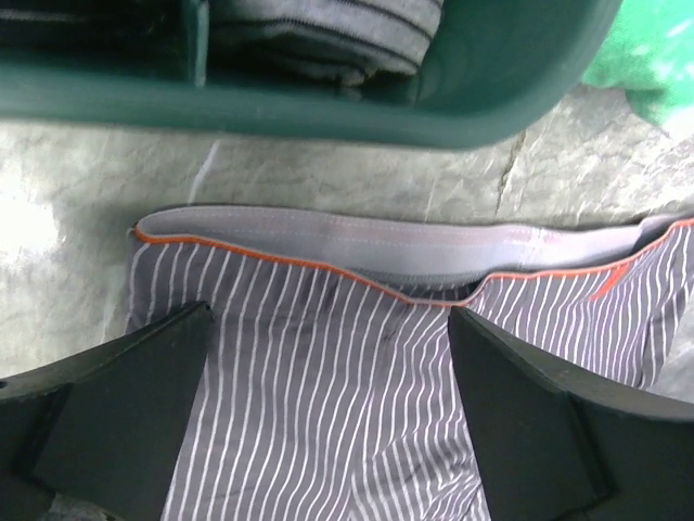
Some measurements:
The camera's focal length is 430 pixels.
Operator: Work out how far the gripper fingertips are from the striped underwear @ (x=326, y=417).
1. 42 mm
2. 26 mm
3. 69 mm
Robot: 3
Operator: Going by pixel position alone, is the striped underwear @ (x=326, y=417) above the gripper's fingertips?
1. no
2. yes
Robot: 1
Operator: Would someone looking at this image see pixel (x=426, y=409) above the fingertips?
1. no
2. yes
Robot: 1
